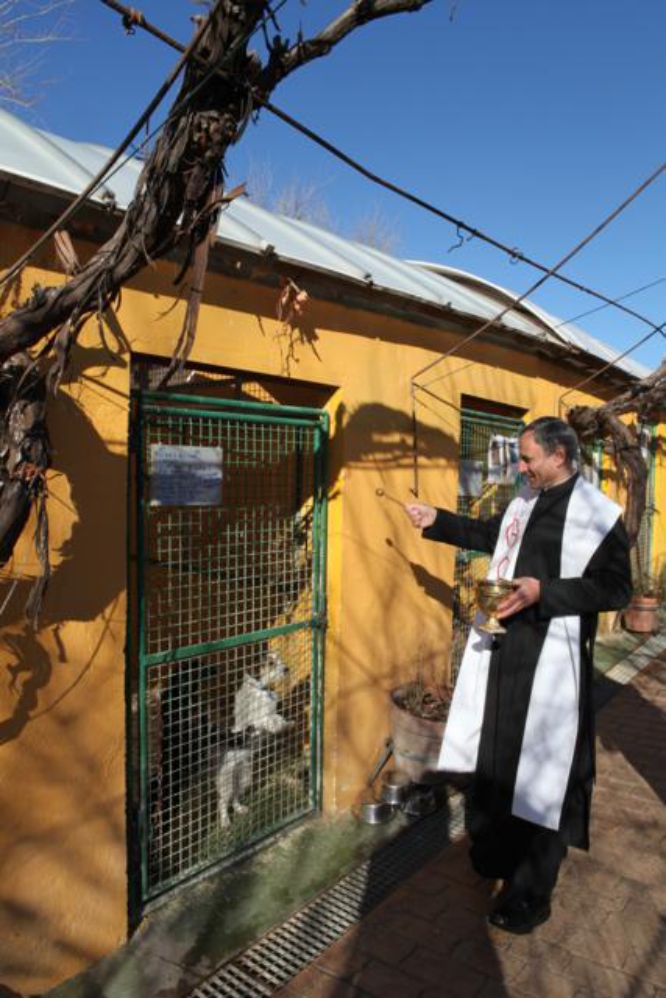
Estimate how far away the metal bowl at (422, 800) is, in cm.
426.6
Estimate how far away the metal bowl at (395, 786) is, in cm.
430.9
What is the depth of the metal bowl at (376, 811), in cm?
416.8
